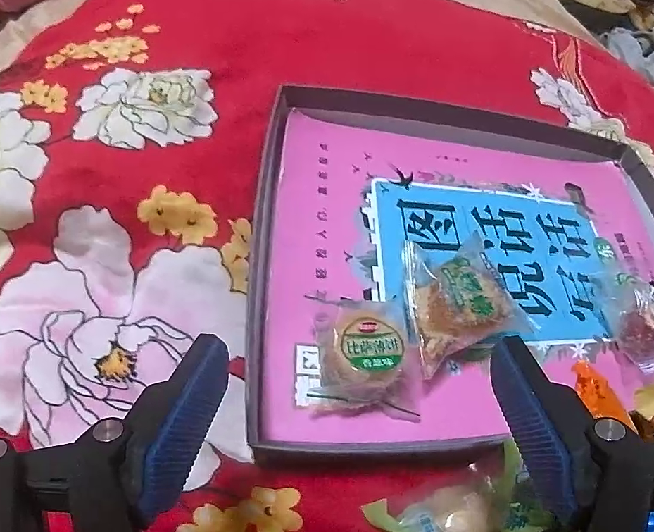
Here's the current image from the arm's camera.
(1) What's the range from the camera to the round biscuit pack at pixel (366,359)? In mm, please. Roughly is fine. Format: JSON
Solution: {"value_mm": 171}
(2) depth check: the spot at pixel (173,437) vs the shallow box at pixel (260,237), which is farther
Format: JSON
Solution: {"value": "shallow box at pixel (260,237)"}
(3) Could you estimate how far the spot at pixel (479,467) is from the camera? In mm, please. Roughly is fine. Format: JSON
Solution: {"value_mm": 153}
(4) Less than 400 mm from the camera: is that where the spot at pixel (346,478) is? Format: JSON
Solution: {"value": true}
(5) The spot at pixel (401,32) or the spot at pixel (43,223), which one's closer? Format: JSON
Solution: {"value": "spot at pixel (43,223)"}
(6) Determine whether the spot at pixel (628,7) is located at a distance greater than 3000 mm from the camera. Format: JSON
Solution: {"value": false}
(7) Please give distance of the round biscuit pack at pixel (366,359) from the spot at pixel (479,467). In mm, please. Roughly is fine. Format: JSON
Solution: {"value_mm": 64}
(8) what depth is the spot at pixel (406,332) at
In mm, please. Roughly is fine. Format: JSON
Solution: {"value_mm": 182}
